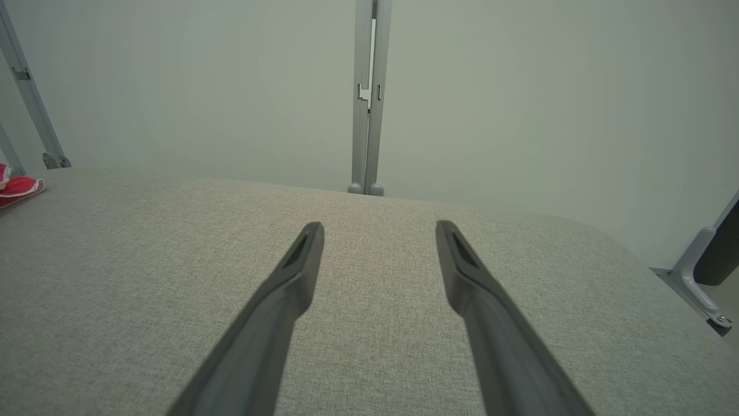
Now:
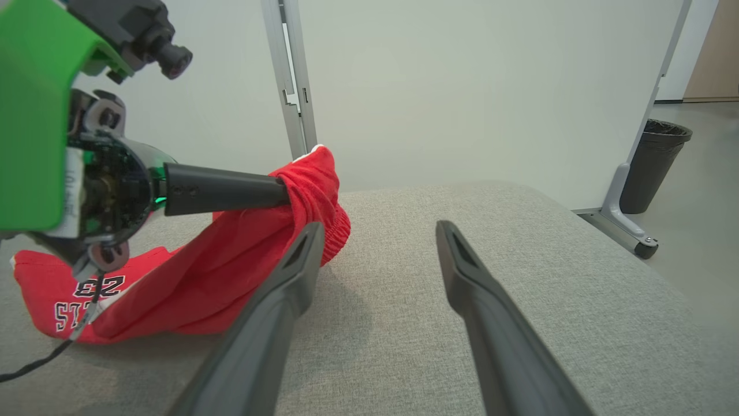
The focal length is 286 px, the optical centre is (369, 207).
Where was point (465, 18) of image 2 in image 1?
[565, 39]
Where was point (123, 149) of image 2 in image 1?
moved
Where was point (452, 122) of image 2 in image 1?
[526, 146]
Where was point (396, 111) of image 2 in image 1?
[468, 124]
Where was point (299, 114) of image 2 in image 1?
[368, 110]
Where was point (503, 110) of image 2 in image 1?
[586, 144]
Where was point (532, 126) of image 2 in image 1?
[614, 167]
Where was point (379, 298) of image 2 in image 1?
[434, 325]
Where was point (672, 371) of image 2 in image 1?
out of view
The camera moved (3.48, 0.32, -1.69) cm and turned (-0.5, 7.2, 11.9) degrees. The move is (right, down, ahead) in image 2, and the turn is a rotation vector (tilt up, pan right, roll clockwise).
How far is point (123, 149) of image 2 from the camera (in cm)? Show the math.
Same point in image 1: it moved, so can't triangulate
Estimated depth ≈ 10.2 cm
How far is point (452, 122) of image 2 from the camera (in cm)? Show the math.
Same point in image 1: (526, 146)
Lens distortion: small
Without the rotation = (526, 146) rotated by (0.5, -7.2, -11.9) degrees = (468, 121)
Parallax in x = 468 - 452 = 16 px
Pixels from centre = 468 - 369 = 99 px
Depth = (focal length · move right - pixels from centre · move ahead) / parallax = (286 · 3.48 - 99 · (-1.69)) / 16 = (995.28 - (-167.31)) / 16 = 1162.59 / 16 = 72.7 cm
